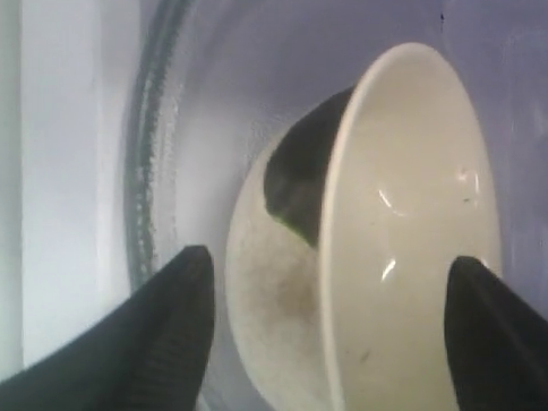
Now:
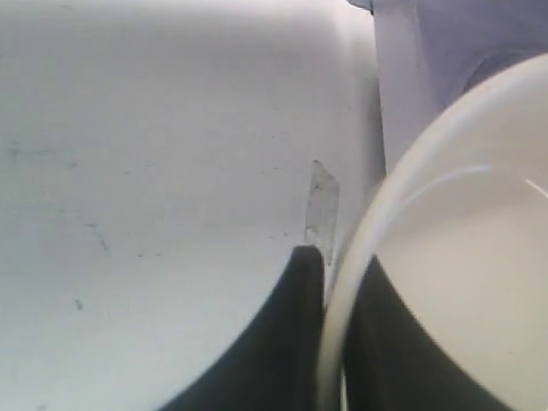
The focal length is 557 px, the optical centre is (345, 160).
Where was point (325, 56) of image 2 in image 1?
out of view
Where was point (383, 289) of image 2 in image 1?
on the gripper
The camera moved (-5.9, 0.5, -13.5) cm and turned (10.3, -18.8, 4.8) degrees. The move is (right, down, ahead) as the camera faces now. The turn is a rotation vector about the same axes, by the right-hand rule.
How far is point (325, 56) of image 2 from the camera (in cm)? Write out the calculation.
In image 1: out of view, so can't triangulate
Depth by eye ≈ 30.8 cm
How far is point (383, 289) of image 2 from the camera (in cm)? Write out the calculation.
In image 1: it moves with the camera, so can't triangulate
Depth by eye ≈ 10.1 cm
